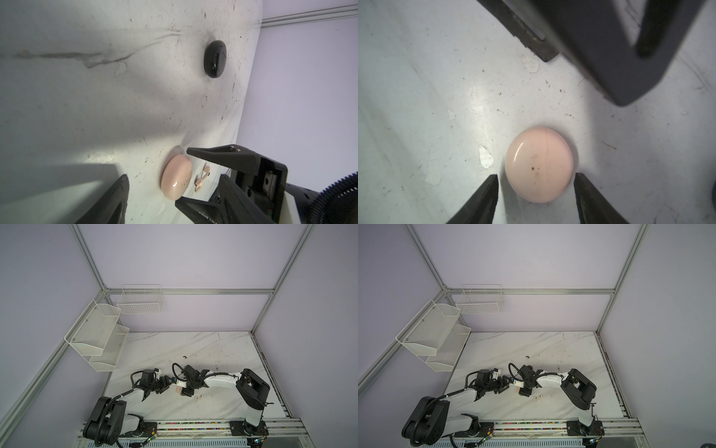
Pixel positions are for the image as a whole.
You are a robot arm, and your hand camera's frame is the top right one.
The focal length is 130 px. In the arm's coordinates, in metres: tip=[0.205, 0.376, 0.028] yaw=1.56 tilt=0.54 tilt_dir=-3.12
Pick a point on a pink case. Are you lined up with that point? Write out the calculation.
Pink case: at (539, 164)
Spot straight below the gripper: (533, 180)
Offset right in the picture: about 0.004 m
Offset up in the picture: about 0.015 m
Picture right, in the arm's axes = (cos(yaw), sin(yaw)) = (cos(1.56), sin(1.56)) = (0.011, 1.000)
Picture up, in the arm's axes = (-sin(yaw), cos(yaw)) = (-1.000, 0.011)
Move = offset right * picture right + offset up * picture up = 0.004 * (0.011, 1.000) + 0.015 * (-1.000, 0.011) = (-0.015, 0.004) m
Goal = tip + move = (0.205, 0.376) + (-0.015, 0.004) = (0.190, 0.380) m
Distance to move = sqrt((-0.015)^2 + 0.004^2) = 0.016 m
Lined up (within 0.02 m)? 0.016 < 0.02, so yes
